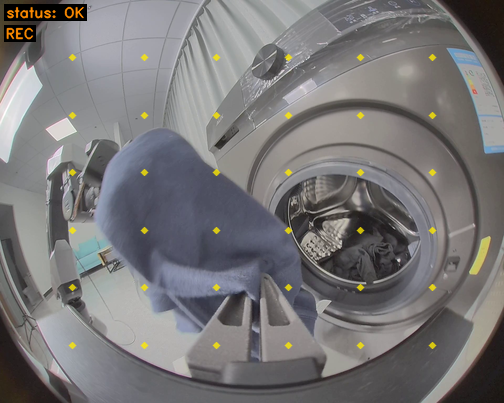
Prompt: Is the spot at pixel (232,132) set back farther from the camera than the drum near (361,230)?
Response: no

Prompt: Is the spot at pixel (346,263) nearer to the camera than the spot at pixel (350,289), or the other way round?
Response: the spot at pixel (350,289)

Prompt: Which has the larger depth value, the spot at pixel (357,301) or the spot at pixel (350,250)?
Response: the spot at pixel (350,250)

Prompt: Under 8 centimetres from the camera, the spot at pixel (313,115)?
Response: no

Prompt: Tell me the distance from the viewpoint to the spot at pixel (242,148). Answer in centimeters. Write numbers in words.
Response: twenty-eight centimetres

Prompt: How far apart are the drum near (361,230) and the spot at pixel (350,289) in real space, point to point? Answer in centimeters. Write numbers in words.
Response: twenty-three centimetres

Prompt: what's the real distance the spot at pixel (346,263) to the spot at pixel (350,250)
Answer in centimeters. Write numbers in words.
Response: four centimetres

